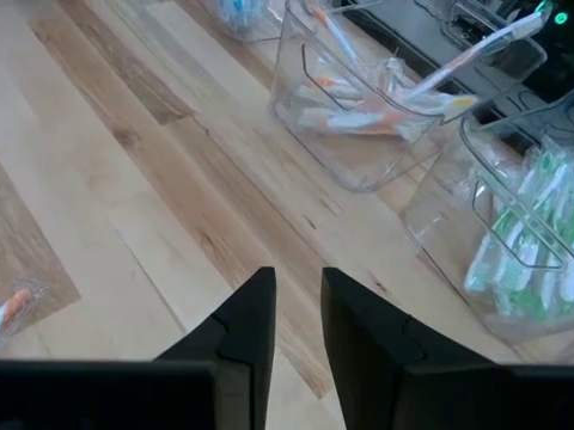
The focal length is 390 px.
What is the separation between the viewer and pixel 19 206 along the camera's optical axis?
26.8 cm

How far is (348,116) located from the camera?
40.9cm

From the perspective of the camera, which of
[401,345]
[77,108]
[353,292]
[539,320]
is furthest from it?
[77,108]

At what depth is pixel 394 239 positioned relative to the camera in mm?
353

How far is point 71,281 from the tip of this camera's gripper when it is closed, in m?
0.20

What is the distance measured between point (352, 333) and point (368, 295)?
0.01 meters

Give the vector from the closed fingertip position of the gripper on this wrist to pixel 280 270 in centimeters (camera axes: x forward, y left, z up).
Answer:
(19.2, 0.9, -2.4)

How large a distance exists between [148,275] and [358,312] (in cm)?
22.2

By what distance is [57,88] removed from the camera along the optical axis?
34.3cm

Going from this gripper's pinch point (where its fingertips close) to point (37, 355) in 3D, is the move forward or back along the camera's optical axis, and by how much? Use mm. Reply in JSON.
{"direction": "forward", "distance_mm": 110}

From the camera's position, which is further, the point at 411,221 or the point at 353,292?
the point at 411,221

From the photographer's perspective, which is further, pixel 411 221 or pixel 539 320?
pixel 411 221

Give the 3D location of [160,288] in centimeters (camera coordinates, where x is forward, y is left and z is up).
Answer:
(26.5, 8.8, -5.1)

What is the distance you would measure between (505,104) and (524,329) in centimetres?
30.8

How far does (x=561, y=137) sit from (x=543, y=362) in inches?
11.38

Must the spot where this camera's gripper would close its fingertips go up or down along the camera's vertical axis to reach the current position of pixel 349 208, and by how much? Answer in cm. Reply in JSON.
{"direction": "up", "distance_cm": 2.5}

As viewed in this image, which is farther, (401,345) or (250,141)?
(250,141)

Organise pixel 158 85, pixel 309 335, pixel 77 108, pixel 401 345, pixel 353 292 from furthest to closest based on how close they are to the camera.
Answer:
pixel 158 85
pixel 77 108
pixel 309 335
pixel 353 292
pixel 401 345

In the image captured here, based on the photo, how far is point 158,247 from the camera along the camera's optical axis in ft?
0.93

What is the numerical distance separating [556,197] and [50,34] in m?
0.52

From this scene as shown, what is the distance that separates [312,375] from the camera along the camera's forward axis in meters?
0.26

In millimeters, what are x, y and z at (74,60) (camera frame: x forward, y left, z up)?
(371, 211, 154)

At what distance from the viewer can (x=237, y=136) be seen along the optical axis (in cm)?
37.1

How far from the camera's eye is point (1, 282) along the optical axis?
0.24 meters

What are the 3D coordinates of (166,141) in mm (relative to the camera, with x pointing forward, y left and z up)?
(343, 109, 66)

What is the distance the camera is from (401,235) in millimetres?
358

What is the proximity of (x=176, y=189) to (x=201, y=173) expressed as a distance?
29mm
